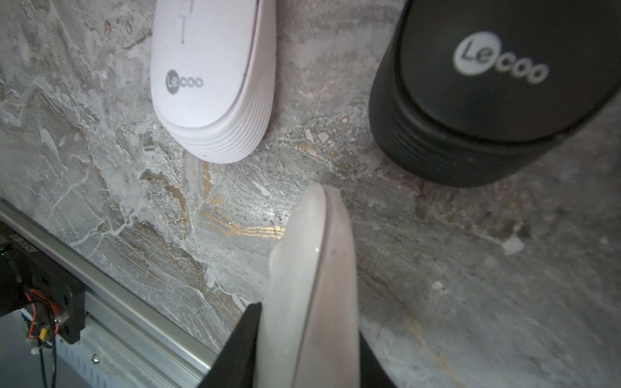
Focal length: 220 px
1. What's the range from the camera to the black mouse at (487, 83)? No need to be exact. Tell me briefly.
Maybe 2 inches.
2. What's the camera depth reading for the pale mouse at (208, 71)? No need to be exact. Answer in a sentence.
It's 4 inches away.
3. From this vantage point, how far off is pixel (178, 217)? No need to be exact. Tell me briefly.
Approximately 6 inches.
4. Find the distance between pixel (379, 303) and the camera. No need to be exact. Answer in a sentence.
It's about 4 inches away.
